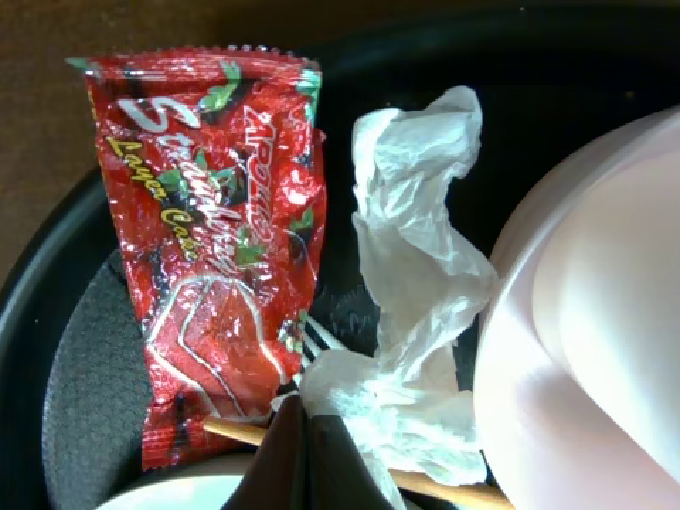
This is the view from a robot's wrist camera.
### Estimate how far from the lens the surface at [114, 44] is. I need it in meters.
0.133 meters

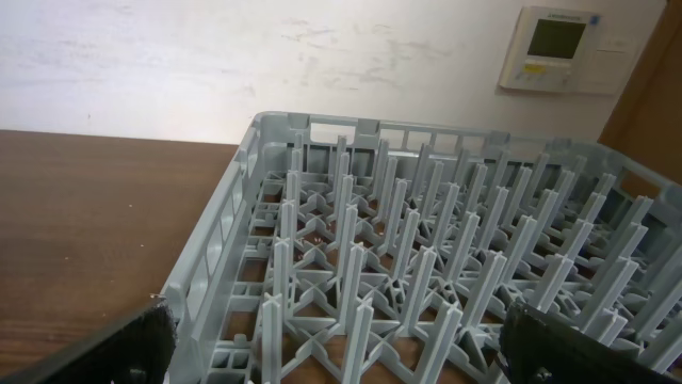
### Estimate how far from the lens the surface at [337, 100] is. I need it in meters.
0.588 meters

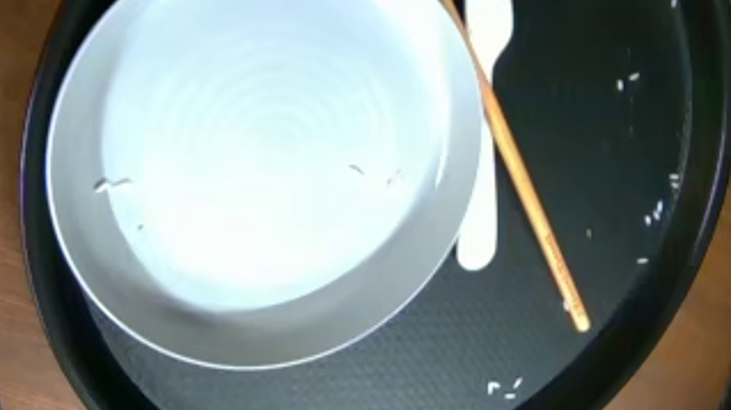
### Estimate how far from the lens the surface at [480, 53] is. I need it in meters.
0.346 meters

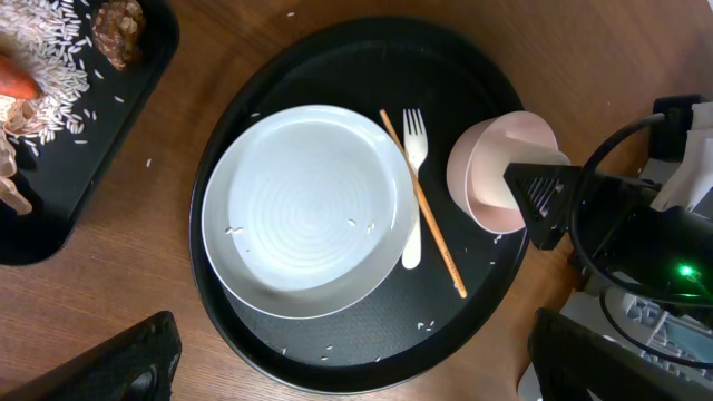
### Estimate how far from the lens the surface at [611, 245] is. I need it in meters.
0.246 meters

